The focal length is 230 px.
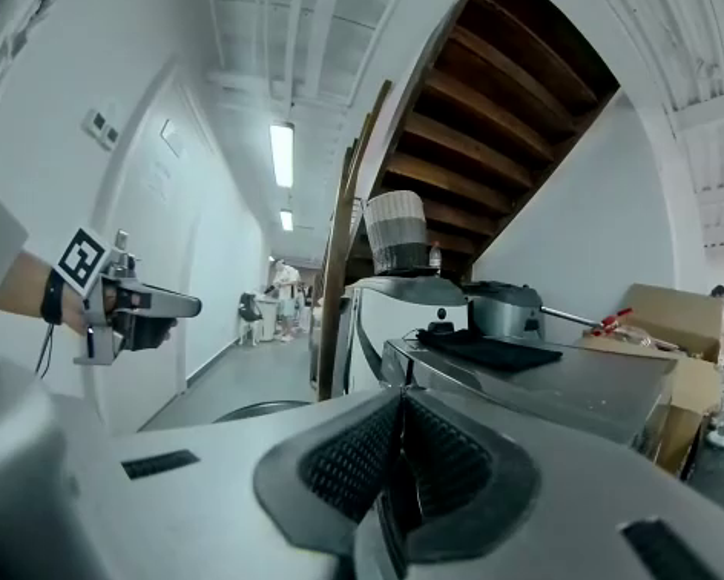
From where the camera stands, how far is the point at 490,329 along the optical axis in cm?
128.9

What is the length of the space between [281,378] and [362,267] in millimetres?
1539

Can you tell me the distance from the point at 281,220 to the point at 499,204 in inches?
151.13

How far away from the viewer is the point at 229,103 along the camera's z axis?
4.775 ft

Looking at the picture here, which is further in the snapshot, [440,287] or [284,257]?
[284,257]

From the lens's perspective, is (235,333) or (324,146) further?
(235,333)

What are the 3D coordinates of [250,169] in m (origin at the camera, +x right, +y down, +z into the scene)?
(-1.508, -1.531, 2.751)

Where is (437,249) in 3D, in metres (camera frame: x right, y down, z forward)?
(0.420, -0.226, 1.226)

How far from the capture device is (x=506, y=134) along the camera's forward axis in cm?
111.6

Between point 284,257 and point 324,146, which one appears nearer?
point 324,146

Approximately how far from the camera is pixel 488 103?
1004mm

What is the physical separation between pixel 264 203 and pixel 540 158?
3.971m

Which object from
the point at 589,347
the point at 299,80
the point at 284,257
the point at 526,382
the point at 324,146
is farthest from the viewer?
the point at 284,257

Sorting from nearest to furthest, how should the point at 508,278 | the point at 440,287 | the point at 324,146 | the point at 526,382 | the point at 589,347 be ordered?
the point at 526,382, the point at 589,347, the point at 440,287, the point at 508,278, the point at 324,146

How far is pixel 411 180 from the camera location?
4.648ft

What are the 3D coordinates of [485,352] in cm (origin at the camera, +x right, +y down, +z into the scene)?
(28.9, 15.5, 49.6)

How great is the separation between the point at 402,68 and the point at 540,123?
101.7 cm

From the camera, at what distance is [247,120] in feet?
6.257

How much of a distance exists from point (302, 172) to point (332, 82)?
1.481 m

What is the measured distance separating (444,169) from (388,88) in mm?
676

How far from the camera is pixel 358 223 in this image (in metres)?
1.730

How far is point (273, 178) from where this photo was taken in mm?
3014

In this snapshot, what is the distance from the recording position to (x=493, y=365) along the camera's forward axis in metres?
0.393
